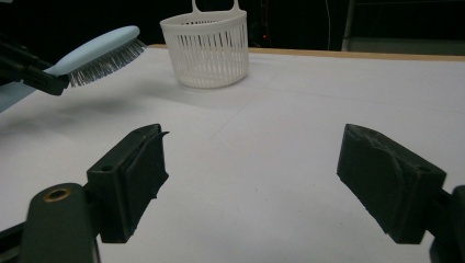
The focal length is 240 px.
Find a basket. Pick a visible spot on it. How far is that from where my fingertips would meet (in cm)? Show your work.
Where the fingertips would meet: at (250, 145), depth ~ 11.2 cm
Basket: at (204, 35), depth ~ 31.1 cm
Ahead = object depth - fingertip depth = 31.1 - 11.2 = 19.9 cm
Right of the fingertips ~ -4.5 cm
Down from the fingertips ~ -13.2 cm
Total distance = sqrt(ahead**2 + right**2 + down**2) = sqrt(19.9**2 + (-4.5)**2 + (-13.2)**2) = 24.3 cm
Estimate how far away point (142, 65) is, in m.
0.514
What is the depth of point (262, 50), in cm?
53.4
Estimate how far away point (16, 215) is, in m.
0.198
